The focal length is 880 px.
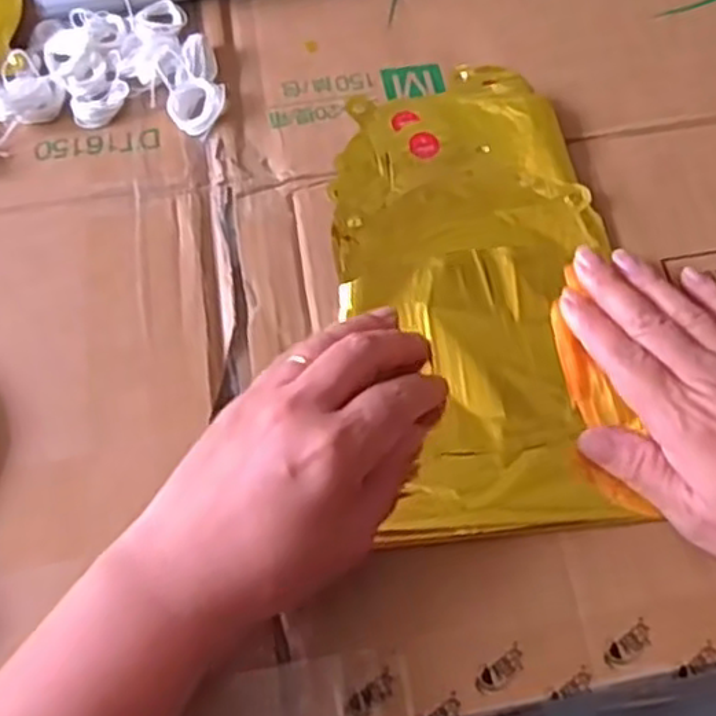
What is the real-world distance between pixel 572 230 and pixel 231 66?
20.9cm

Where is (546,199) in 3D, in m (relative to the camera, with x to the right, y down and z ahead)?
(0.095, -0.080, 0.431)

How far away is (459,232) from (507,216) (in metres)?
0.026

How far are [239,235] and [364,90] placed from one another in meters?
0.111

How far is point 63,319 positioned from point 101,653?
167mm

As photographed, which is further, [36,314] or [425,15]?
[425,15]

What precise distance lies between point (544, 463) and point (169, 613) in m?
0.166

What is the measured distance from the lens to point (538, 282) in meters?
0.421

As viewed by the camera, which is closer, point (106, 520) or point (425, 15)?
point (106, 520)

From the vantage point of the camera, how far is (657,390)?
1.221 ft

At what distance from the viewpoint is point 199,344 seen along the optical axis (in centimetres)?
41.4

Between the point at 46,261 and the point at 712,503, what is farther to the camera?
the point at 46,261

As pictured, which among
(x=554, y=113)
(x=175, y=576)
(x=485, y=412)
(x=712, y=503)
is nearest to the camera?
(x=175, y=576)

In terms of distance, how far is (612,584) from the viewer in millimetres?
381

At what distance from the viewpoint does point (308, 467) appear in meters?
0.325

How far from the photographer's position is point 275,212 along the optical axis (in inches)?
17.23

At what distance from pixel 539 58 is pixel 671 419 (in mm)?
229

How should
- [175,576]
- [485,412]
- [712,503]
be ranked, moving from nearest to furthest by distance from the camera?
[175,576] < [712,503] < [485,412]

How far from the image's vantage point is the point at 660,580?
0.381 m

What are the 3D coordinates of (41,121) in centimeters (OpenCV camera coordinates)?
(-16.9, -12.7, 45.9)

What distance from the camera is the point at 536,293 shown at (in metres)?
0.420

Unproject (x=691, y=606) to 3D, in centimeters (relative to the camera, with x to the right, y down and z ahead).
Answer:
(13.6, 9.8, 37.6)

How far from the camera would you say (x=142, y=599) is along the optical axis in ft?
1.035
